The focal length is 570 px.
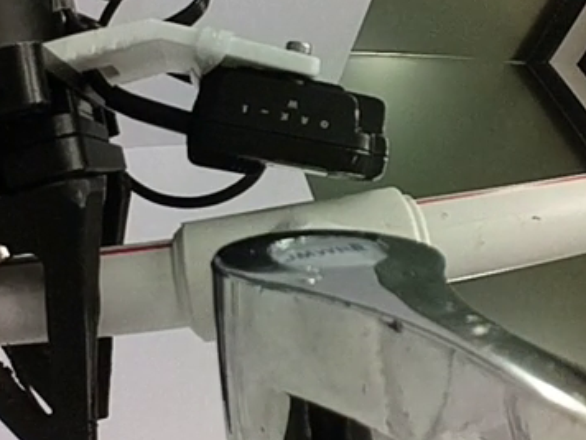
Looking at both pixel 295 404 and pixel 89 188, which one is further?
pixel 89 188

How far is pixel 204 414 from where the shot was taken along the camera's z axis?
742 millimetres

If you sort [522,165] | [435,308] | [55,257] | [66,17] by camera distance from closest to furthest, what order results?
[435,308] → [55,257] → [66,17] → [522,165]

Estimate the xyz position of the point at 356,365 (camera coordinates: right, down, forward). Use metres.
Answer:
(0.007, 0.016, 0.063)

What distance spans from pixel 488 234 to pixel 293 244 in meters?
0.09

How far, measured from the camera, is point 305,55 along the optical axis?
13.9 centimetres

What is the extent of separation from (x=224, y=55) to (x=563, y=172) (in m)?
1.42

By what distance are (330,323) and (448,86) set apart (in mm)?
1472

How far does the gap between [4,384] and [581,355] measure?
1093 millimetres

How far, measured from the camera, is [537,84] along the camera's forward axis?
1.57 metres

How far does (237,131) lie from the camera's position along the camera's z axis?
137mm

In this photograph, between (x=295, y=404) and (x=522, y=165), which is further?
(x=522, y=165)

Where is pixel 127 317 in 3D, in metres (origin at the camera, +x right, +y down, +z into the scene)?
(-0.043, 0.026, 0.143)

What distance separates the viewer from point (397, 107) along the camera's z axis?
130.6 centimetres

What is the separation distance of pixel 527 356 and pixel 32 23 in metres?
0.14

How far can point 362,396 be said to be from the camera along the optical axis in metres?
0.06

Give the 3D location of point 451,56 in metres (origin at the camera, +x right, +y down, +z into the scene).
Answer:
(0.445, -0.454, 1.503)

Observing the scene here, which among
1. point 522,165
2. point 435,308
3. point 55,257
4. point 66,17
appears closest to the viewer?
point 435,308

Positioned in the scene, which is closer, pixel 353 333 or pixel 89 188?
pixel 353 333

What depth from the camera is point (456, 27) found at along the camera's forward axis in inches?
55.33

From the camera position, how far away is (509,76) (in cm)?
154.6

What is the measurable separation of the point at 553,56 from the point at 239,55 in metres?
1.69

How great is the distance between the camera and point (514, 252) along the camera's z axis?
150mm
